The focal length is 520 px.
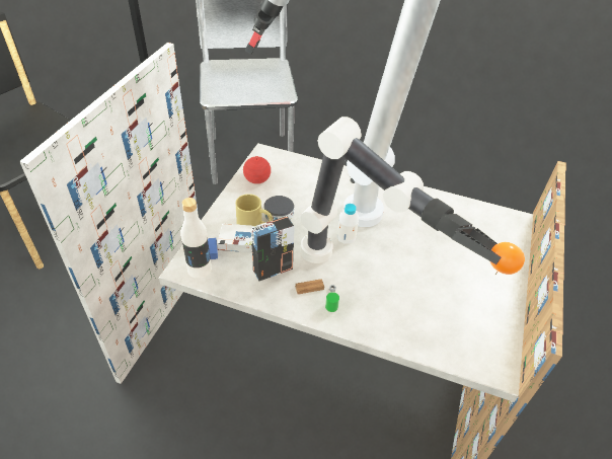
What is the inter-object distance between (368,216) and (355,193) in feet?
0.25

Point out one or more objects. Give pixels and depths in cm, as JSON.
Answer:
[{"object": "box", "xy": [235, 238], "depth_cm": 137.6}, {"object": "can", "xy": [279, 207], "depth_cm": 145.8}, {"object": "bottle", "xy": [348, 224], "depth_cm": 136.6}]

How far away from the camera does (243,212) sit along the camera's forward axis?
1382mm

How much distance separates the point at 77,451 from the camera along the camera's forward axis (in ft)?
5.58

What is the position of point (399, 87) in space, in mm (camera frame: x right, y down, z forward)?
(206, -312, 1152)

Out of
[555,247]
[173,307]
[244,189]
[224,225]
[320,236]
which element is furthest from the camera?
[173,307]

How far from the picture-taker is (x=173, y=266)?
1337 millimetres

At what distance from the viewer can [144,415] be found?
179.3cm

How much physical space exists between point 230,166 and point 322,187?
1.64m

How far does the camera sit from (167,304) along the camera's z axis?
2.06m

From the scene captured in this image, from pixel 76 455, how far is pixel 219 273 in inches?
34.80

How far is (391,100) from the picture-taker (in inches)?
46.44

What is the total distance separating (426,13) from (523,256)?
1.669 feet

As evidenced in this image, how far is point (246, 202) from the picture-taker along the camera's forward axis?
1.44 metres

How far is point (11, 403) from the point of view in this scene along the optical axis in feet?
5.92

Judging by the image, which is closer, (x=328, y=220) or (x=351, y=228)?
(x=328, y=220)

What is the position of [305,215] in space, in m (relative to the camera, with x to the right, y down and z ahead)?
(-0.001, -0.034, 1.270)

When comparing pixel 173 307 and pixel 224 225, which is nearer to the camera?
pixel 224 225
